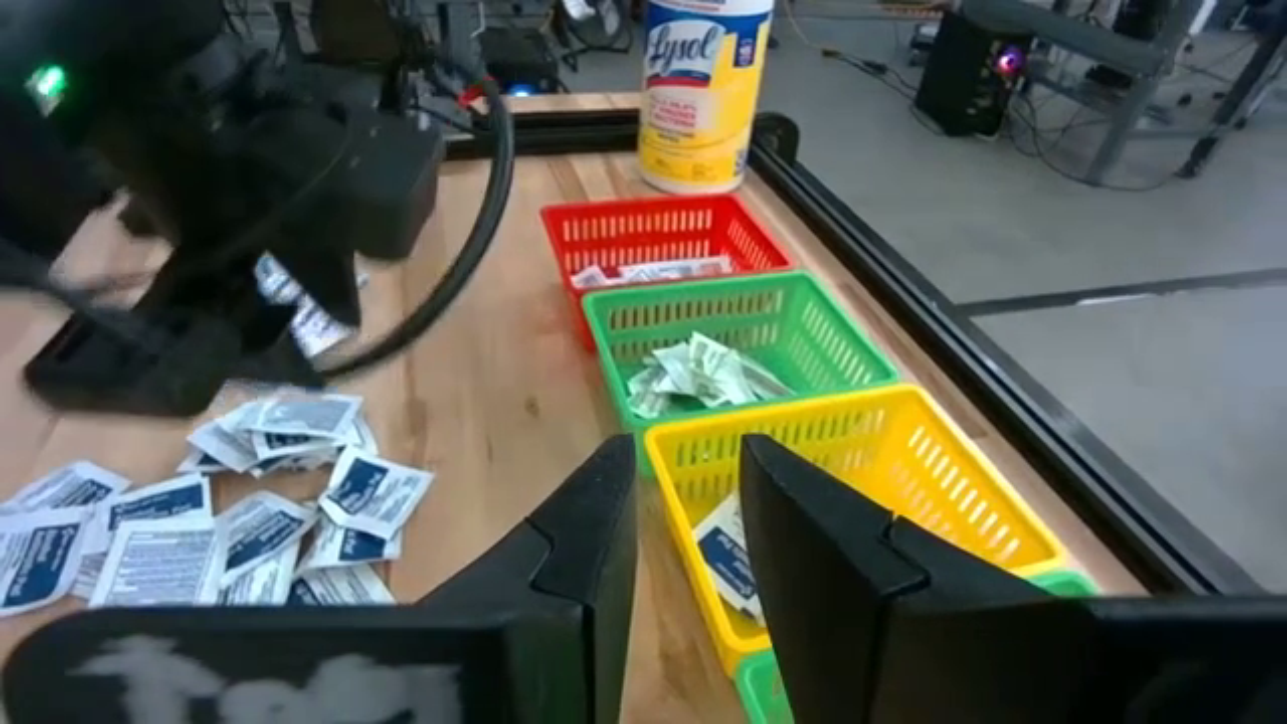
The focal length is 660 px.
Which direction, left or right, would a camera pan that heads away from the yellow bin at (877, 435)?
left
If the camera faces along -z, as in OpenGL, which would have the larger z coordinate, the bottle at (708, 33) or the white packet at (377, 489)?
the white packet
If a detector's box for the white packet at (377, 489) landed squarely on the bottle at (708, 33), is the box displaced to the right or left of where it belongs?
right
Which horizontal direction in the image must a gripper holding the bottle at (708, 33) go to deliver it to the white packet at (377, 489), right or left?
left
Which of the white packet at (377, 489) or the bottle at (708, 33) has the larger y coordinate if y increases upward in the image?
the bottle
